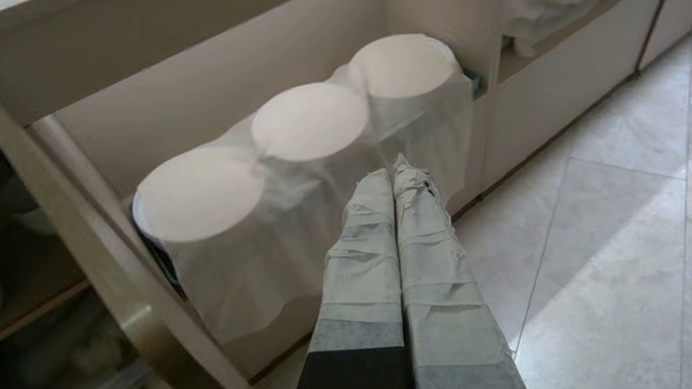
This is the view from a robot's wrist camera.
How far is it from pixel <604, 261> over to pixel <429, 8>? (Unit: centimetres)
around 83.3 cm
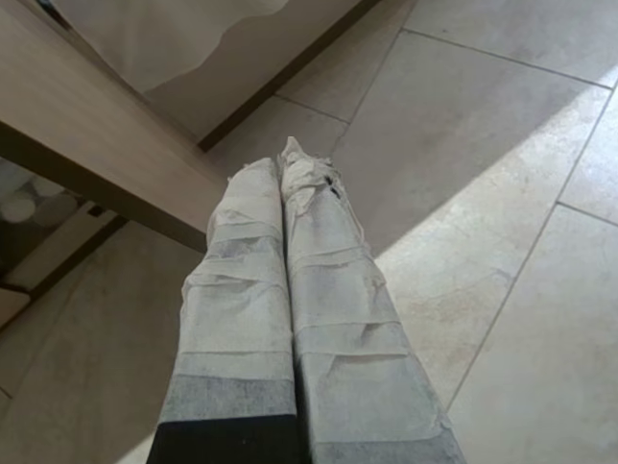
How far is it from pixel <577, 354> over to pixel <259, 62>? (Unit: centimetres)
around 64.0 cm
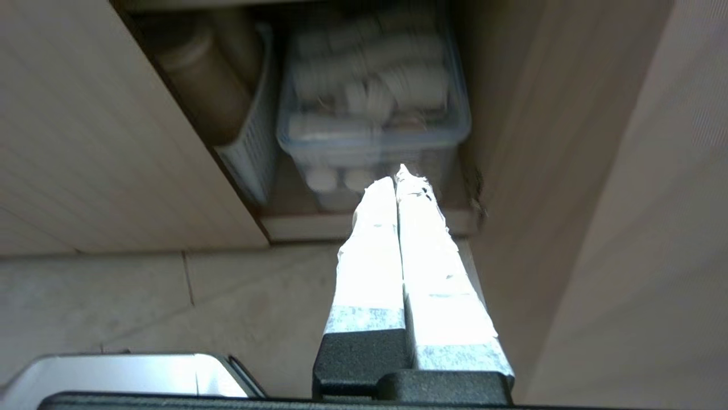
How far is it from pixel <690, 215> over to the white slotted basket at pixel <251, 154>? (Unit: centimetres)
around 61.5 cm
